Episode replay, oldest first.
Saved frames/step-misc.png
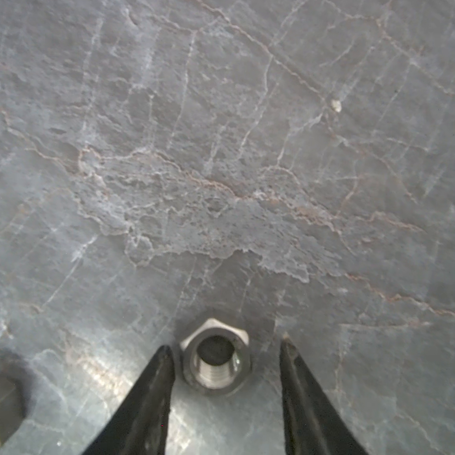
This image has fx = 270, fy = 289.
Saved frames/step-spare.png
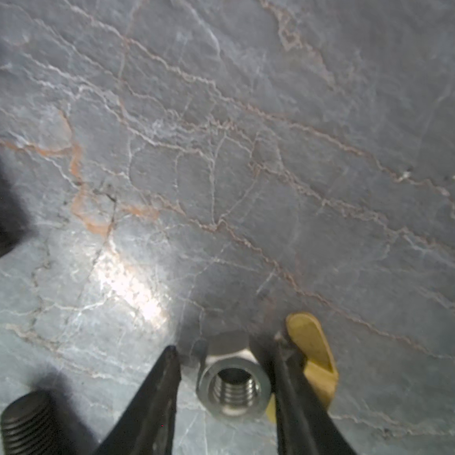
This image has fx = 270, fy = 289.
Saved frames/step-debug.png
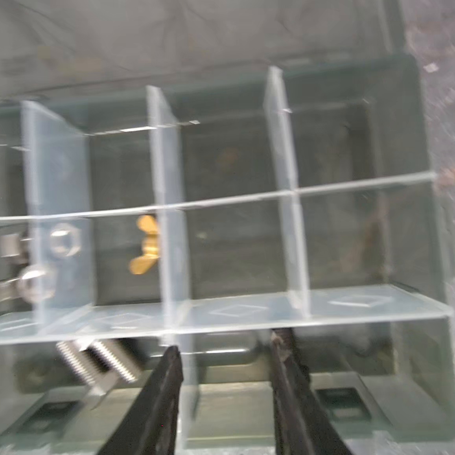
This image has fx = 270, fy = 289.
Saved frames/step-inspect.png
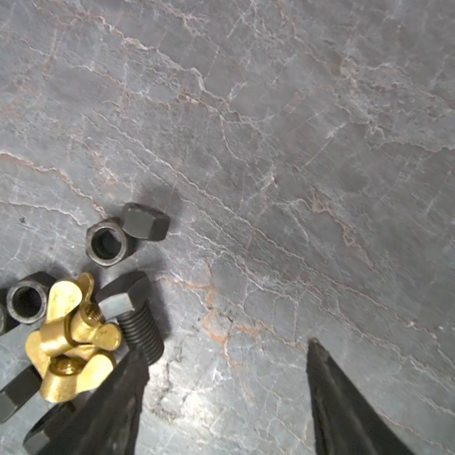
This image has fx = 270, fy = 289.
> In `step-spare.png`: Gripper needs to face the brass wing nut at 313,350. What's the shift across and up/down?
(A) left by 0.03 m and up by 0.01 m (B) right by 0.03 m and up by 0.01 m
B
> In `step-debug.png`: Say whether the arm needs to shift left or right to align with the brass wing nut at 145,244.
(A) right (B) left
B
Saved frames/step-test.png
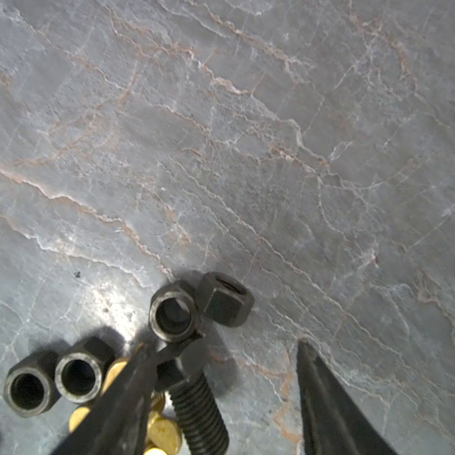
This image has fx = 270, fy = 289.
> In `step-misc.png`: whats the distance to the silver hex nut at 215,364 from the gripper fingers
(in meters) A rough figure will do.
0.01 m.
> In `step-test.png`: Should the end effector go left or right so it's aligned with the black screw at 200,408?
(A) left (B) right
A
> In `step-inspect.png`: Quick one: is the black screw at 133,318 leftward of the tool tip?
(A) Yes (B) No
A
